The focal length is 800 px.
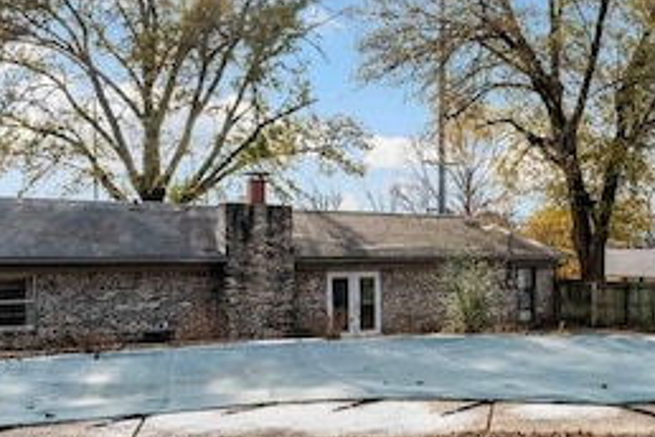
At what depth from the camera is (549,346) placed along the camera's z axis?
39.0 feet

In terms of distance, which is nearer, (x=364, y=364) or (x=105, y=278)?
(x=364, y=364)

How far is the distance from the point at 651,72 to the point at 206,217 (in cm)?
1063

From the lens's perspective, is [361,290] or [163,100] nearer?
[361,290]

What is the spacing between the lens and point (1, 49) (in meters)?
22.5

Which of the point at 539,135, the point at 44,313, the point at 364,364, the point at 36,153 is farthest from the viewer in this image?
the point at 36,153

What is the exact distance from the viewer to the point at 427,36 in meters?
18.8

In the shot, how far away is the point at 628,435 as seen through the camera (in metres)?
6.01

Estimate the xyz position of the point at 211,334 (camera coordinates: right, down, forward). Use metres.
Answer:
(-2.24, 2.41, 17.27)

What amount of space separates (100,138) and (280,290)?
8828mm

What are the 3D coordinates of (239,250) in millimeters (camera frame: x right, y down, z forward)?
(-1673, 690, 17344)

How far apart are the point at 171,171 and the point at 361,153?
17.4 feet

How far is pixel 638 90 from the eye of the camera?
56.5 ft

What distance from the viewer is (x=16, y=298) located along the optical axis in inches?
657

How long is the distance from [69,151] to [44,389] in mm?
15147

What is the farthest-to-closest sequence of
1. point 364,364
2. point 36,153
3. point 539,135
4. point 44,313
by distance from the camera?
1. point 36,153
2. point 539,135
3. point 44,313
4. point 364,364

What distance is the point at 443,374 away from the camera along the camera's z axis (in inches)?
369

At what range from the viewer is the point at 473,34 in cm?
1859

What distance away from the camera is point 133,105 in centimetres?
2368

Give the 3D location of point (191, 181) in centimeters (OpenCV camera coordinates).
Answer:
(-364, -100, 2437)

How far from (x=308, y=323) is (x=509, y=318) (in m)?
4.76

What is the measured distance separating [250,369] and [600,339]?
631cm
